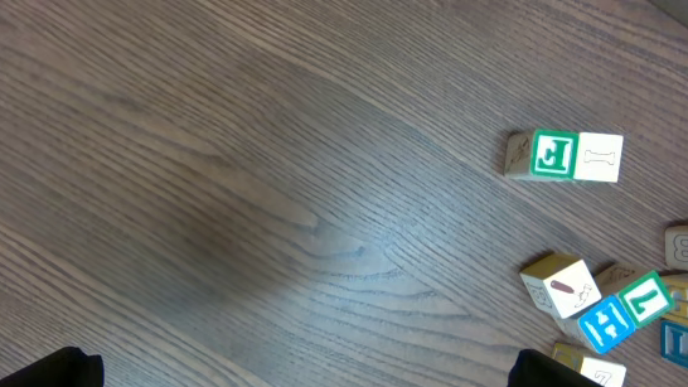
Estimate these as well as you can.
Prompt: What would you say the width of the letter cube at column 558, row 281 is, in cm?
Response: 3.9 cm

